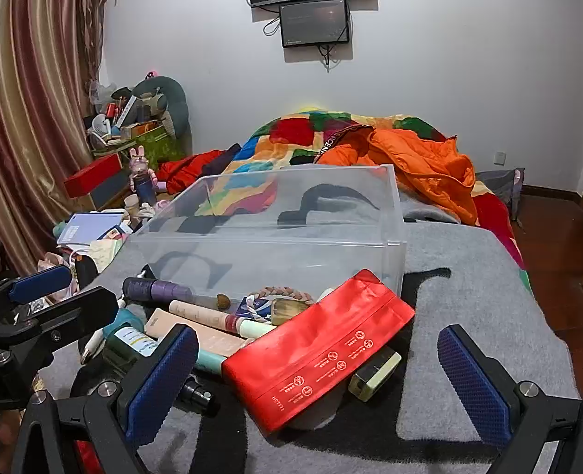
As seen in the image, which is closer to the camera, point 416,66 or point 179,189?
point 179,189

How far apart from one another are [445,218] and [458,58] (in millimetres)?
1541

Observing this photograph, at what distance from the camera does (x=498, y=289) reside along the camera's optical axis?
223 millimetres

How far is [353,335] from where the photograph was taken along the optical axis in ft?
0.575

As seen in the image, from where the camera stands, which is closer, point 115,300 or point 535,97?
point 115,300

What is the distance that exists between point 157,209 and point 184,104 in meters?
1.029

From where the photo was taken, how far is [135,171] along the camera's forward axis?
1.169 m

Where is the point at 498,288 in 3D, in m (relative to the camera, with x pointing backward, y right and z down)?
(-0.224, 0.203, 0.050)

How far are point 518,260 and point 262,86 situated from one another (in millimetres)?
1717

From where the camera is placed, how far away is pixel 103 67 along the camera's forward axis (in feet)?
5.467

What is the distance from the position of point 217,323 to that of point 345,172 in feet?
0.722

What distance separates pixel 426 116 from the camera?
155.0 cm

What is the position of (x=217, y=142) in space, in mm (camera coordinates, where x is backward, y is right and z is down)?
(-1960, -546, -689)

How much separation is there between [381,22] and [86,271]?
6.067 feet

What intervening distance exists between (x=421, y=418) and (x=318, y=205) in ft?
0.894

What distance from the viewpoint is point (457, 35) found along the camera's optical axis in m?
1.180

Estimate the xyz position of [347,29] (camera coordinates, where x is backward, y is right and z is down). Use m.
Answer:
(-1.298, 0.292, -1.187)

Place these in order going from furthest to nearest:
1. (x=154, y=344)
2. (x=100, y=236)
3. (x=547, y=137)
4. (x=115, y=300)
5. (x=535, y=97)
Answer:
1. (x=547, y=137)
2. (x=535, y=97)
3. (x=100, y=236)
4. (x=154, y=344)
5. (x=115, y=300)

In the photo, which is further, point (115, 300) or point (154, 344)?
point (154, 344)

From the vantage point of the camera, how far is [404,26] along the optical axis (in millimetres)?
1252

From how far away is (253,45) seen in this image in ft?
4.974

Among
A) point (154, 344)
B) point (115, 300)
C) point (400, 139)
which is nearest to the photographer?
point (115, 300)

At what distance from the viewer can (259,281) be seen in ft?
0.812
